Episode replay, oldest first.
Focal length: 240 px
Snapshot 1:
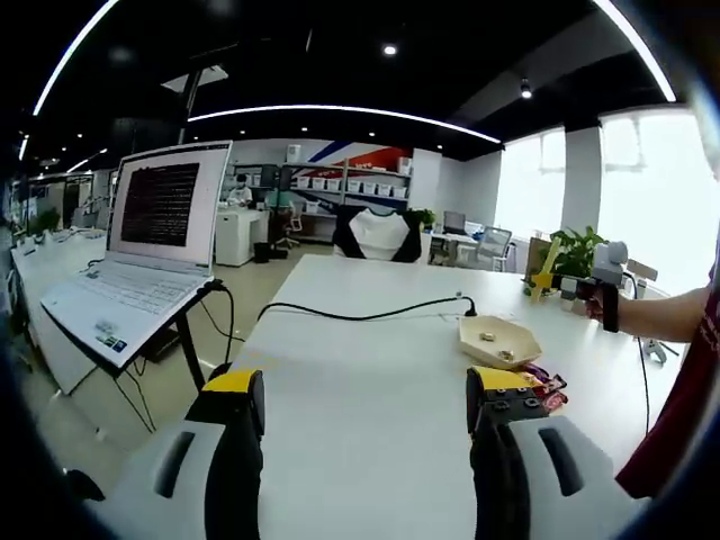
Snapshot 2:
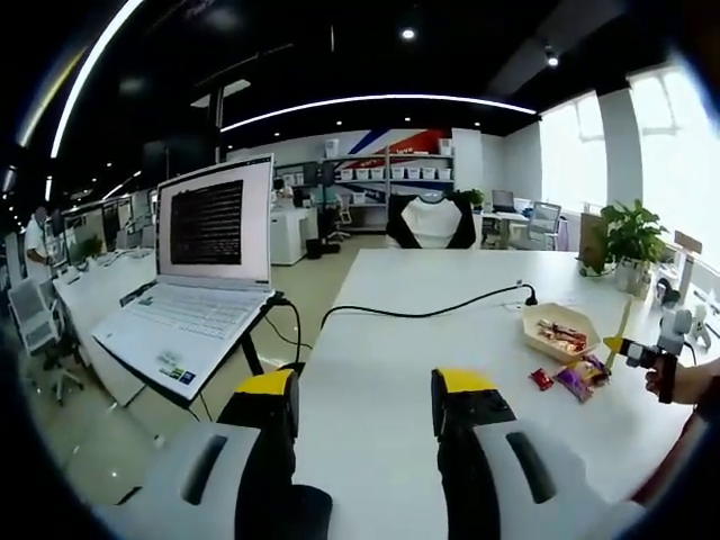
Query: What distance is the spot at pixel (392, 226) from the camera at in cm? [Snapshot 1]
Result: ~124.8 cm.
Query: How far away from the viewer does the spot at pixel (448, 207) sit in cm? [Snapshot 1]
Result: ~502.2 cm.
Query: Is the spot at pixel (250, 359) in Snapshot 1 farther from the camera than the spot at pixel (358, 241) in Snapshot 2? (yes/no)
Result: No.
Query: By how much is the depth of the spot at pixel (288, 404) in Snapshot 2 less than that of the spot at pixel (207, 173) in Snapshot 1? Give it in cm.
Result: 24.2 cm.
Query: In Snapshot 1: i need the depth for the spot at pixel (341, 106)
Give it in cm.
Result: ~292.5 cm.
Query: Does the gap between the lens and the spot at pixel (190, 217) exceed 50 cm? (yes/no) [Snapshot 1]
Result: No.
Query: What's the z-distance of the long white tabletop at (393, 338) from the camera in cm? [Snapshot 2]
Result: ~45.4 cm.
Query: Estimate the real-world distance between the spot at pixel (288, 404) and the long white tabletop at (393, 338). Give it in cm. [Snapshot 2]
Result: ~39.1 cm.
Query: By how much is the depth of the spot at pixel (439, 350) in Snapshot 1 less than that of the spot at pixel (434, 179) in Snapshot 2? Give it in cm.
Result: 406.7 cm.
